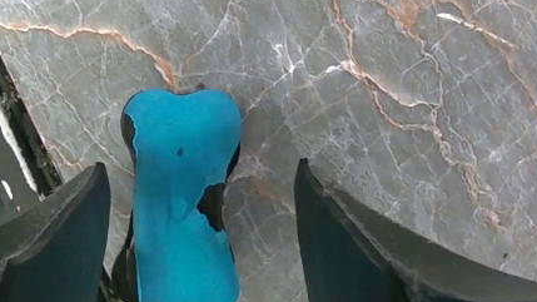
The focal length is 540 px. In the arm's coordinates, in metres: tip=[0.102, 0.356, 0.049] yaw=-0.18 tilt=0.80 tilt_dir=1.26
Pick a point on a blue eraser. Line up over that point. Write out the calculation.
Blue eraser: pixel (183, 194)
Where the gripper would land: (195, 166)
Offset right in the image ≈ -0.003 m
Offset up in the image ≈ -0.010 m
Image right, in the arm's axes = (cos(yaw), sin(yaw)) = (cos(-0.18), sin(-0.18)) = (0.984, -0.179)
Image up, in the arm's axes = (-sin(yaw), cos(yaw)) = (0.179, 0.984)
Move = offset right × image right + offset up × image up = -0.003 × (0.984, -0.179) + (-0.010) × (0.179, 0.984) = (-0.005, -0.009) m
New position = tip + move = (0.102, 0.356) + (-0.005, -0.009) = (0.097, 0.347) m
Length of the move = √((-0.005)² + (-0.009)²) = 0.010 m
Lined up before the move (within 0.02 m)? 0.010 < 0.02, so yes
